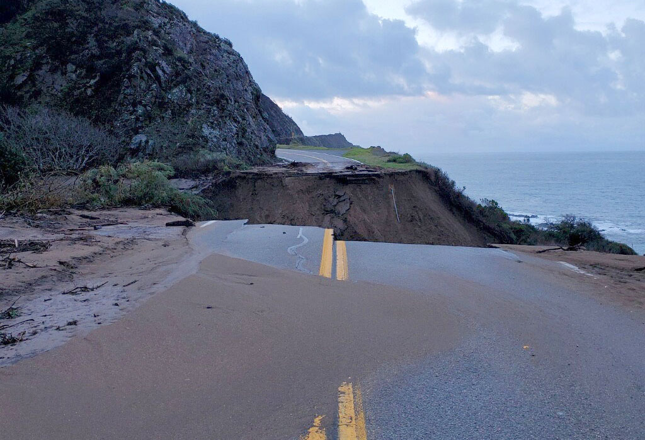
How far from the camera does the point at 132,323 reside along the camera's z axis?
4.61 m

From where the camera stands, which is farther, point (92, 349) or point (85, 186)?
point (85, 186)

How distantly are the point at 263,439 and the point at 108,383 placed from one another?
1.31 metres

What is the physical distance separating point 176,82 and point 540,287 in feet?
83.3

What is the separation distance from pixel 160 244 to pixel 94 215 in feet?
14.0

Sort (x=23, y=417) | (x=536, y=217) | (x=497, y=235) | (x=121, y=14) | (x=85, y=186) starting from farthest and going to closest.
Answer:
(x=536, y=217), (x=121, y=14), (x=497, y=235), (x=85, y=186), (x=23, y=417)

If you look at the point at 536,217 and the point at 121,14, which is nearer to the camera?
the point at 121,14

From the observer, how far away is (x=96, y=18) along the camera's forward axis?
1195 inches

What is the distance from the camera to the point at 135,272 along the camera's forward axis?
6.54 m

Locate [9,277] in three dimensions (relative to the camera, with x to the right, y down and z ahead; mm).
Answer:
(-3556, 652, 5785)

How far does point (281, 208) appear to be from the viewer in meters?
20.4

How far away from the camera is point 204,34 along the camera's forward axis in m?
33.5

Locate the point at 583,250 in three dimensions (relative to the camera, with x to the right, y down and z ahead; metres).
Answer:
(6.02, 0.71, 11.73)

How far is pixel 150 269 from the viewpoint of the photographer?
22.3 ft

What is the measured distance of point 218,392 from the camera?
358 cm

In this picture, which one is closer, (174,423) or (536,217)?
(174,423)

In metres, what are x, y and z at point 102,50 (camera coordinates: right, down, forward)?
(-12.37, -9.52, 28.58)

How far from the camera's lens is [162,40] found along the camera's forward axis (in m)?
30.0

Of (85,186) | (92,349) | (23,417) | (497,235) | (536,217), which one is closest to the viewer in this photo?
(23,417)

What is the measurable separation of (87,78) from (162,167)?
11.7 metres

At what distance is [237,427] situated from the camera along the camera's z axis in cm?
314

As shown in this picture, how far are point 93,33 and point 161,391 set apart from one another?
30.9 m

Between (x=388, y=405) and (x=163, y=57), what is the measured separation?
2907 cm
